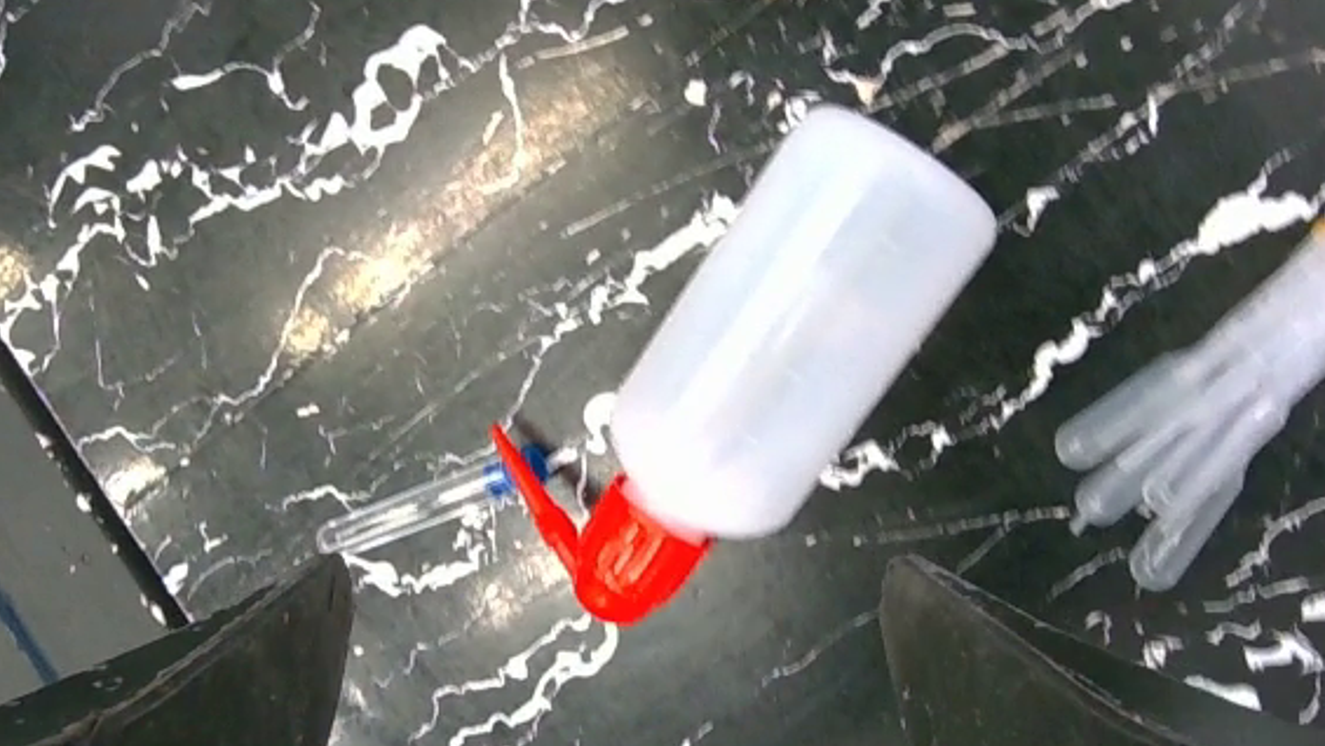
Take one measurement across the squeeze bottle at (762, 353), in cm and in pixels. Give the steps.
Actual size ≈ 14.8 cm
Endpoints: (559, 557), (947, 169)
Apparent size = sqrt((947 - 559)^2 + (557 - 169)^2) = 549 px
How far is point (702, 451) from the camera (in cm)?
23.6
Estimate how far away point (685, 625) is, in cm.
29.7
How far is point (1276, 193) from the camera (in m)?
0.242
